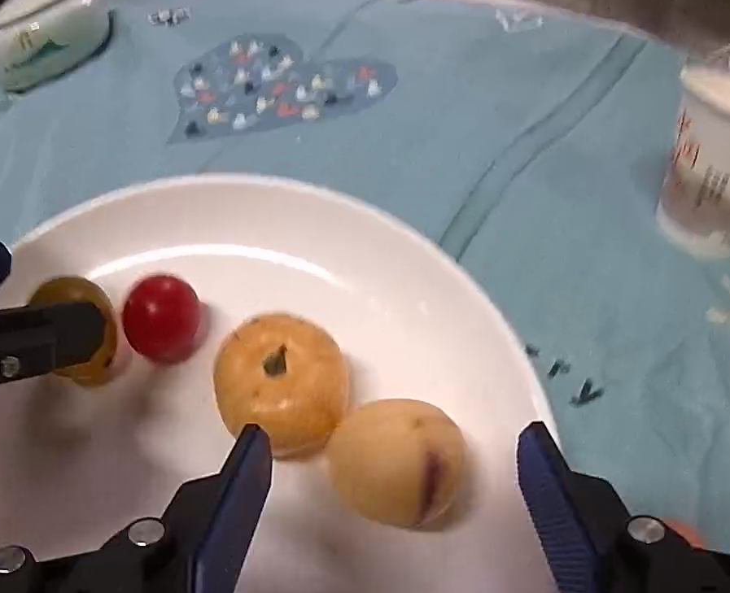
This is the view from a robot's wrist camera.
Estimate the real-world distance between the olive-green fruit @ 105,367 and the paper cup @ 726,162.
Answer: 27.2 cm
Estimate the real-world distance between the lidded ceramic jar @ 48,32 and the pale yellow fruit @ 396,463.
Answer: 46.2 cm
Estimate the real-world distance between the spot at 165,433 and the orange fruit @ 280,381.
Answer: 5.6 cm
Estimate the real-world distance between the spot at 212,508 and the red fruit @ 162,318.
Answer: 10.2 cm
Estimate the real-world distance between the spot at 503,102 and the spot at 220,45.
Answer: 23.4 cm
